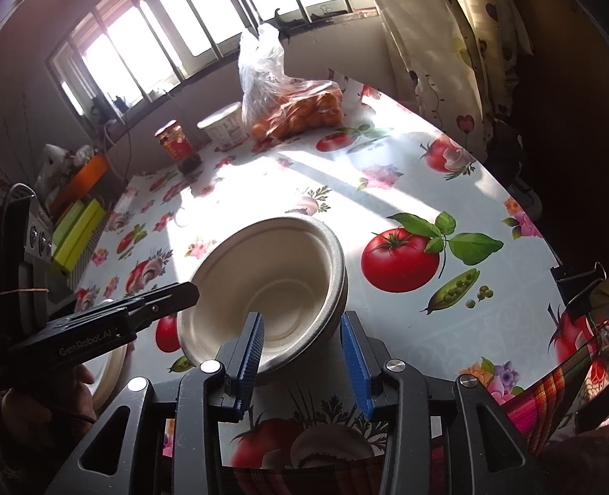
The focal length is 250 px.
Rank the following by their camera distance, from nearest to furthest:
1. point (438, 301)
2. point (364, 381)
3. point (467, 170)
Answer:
point (364, 381), point (438, 301), point (467, 170)

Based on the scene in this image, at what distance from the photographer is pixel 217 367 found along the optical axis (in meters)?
0.073

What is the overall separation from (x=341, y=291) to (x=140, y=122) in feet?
2.890

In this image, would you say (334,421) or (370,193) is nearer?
(334,421)

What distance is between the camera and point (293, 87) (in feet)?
1.420

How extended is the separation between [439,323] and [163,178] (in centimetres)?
76.2

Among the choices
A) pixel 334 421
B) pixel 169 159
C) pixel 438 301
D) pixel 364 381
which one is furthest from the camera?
pixel 169 159

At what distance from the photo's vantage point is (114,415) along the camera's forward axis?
0.145ft

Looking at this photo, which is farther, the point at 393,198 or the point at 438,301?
the point at 393,198

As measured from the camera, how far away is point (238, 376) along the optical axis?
0.234 feet

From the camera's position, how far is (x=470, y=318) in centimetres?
14.6

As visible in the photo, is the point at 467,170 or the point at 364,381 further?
the point at 467,170

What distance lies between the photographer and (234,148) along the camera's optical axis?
0.543 m

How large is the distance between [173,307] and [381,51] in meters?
0.817

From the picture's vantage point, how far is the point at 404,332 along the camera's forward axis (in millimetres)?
162

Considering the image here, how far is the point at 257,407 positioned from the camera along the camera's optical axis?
0.160 meters

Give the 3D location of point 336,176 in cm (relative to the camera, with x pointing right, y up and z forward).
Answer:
(4.2, 9.2, 31.2)

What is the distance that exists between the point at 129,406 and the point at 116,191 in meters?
1.008

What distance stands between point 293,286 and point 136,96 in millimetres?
910

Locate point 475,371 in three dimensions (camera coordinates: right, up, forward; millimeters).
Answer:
(114, -81, 121)

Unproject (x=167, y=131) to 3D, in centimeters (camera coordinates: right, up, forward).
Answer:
(-32.0, 27.7, 47.9)

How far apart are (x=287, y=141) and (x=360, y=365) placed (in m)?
0.446

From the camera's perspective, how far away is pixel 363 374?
0.241 feet
